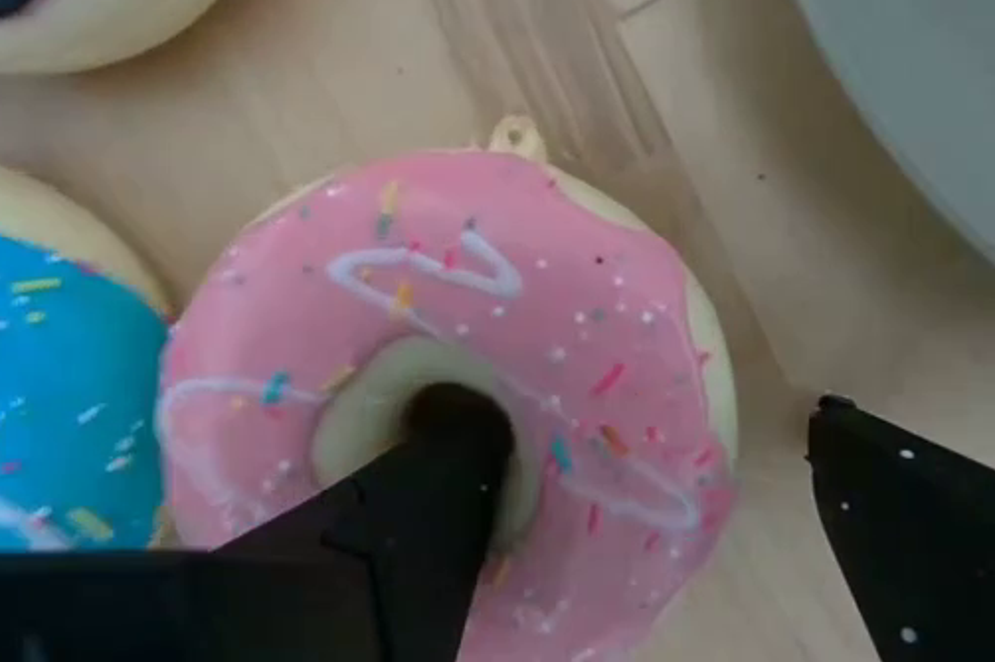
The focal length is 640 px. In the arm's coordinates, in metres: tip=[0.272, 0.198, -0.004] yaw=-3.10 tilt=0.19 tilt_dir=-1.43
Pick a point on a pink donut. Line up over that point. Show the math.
Pink donut: pixel (548, 348)
Going straight down, the gripper lands at: (652, 420)
Gap right in the picture ≈ -0.016 m
Gap up in the picture ≈ 0.018 m
Picture right, in the arm's axes = (cos(yaw), sin(yaw)) = (cos(-3.10), sin(-3.10)) = (-0.999, -0.042)
Picture up, in the arm's axes = (-sin(yaw), cos(yaw)) = (0.042, -0.999)
Move = gap right × picture right + gap up × picture up = -0.016 × (-0.999, -0.042) + 0.018 × (0.042, -0.999) = (0.017, -0.017) m
Target = tip + move = (0.272, 0.198) + (0.017, -0.017) = (0.289, 0.181) m
Distance to move = √(0.017² + (-0.017)²) = 0.024 m
Lined up to begin with (within 0.02 m)? 0.024 ≥ 0.02, so no
